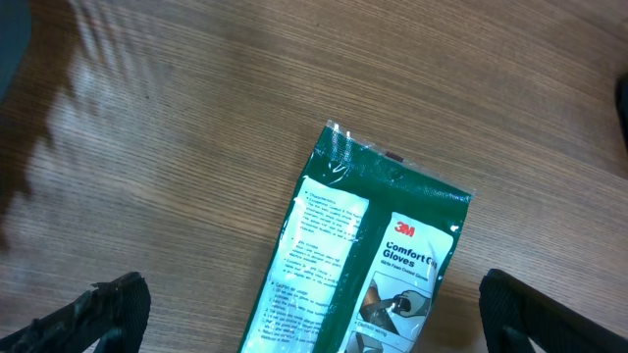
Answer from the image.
Q1. Suppose you drive the end effector forward by 20cm. Would you still come up short of the packet?
A1. No.

Q2. How far is the packet displaced sideways from the gripper fingers?
A2. Right 4.3cm.

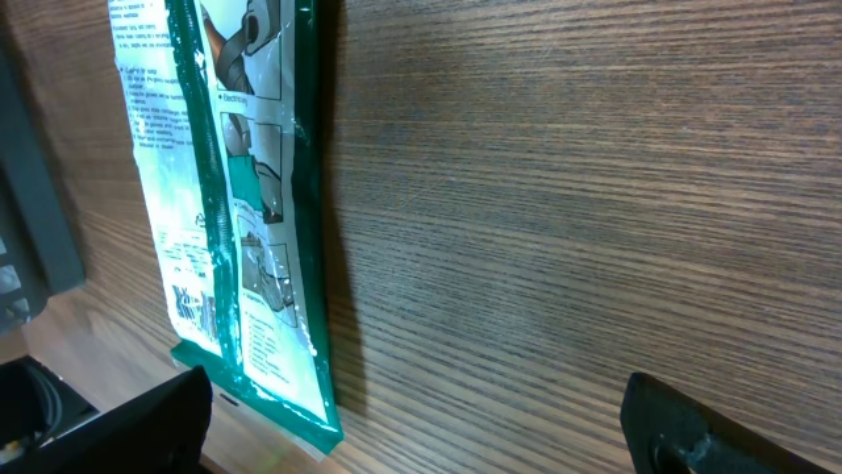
Q3. Suppose you drive the end effector forward by 7cm. Would you still come up short of the green packet?
A3. Yes.

Q4. How far is the green packet displaced sideways from the gripper fingers?
A4. Left 7.9cm.

